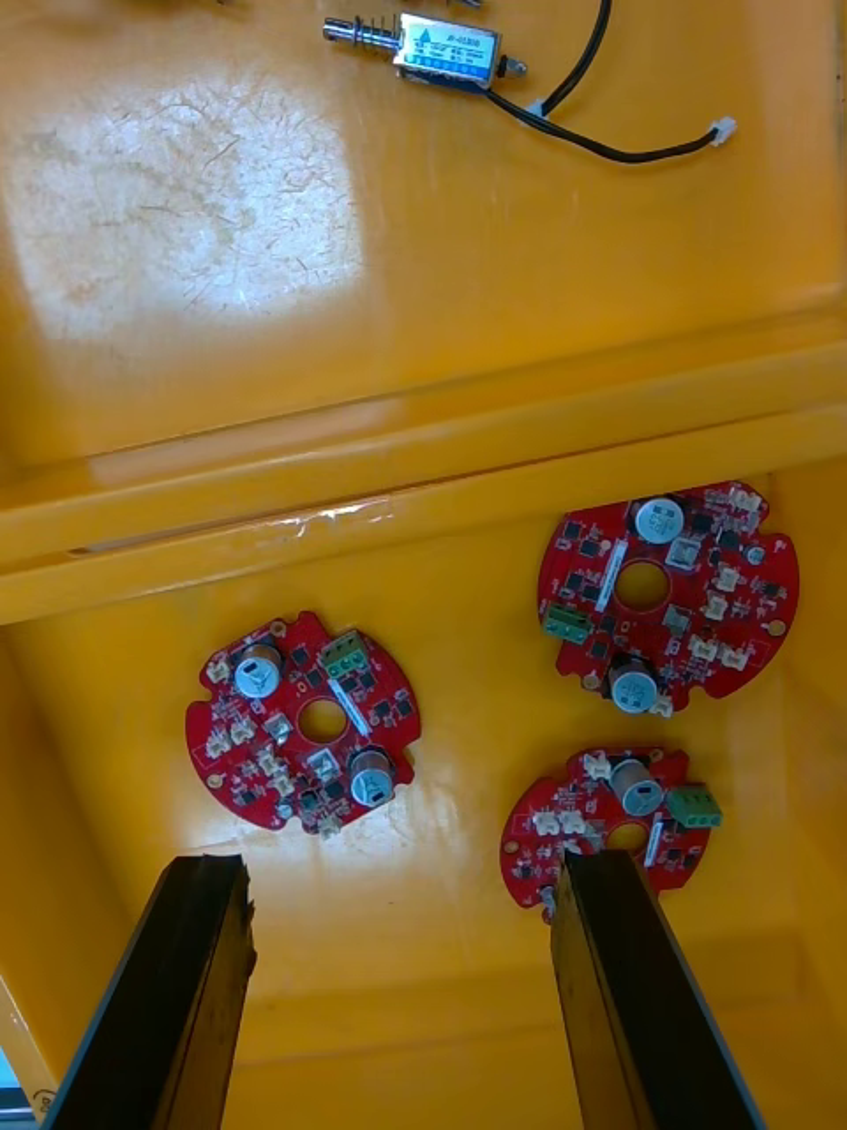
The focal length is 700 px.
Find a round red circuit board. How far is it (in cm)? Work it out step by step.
Location: (583, 809)
Edges: (504, 835), (670, 814)
Span in pixels = sqrt((670 - 504)^2 + (835 - 814)^2) = 167 px
Real span ≈ 7.0 cm
Depth = focal length * real span / span in pixels = 700 * 7.0 / 167 = 29.3 cm
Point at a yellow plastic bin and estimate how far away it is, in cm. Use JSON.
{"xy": [237, 320], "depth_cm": 24.0}
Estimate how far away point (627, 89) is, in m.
0.214
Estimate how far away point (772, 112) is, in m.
0.215
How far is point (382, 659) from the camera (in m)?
0.274
